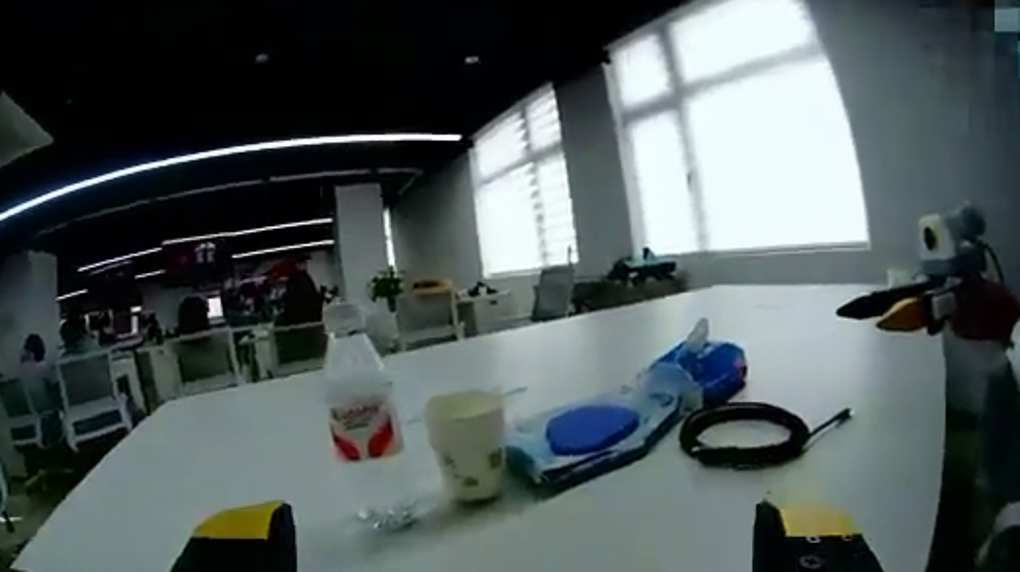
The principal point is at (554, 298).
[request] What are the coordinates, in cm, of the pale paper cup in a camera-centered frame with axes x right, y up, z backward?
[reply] [-5.2, -10.0, -30.6]
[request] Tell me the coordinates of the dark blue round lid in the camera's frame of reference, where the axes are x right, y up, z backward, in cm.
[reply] [6.0, -11.5, -40.3]
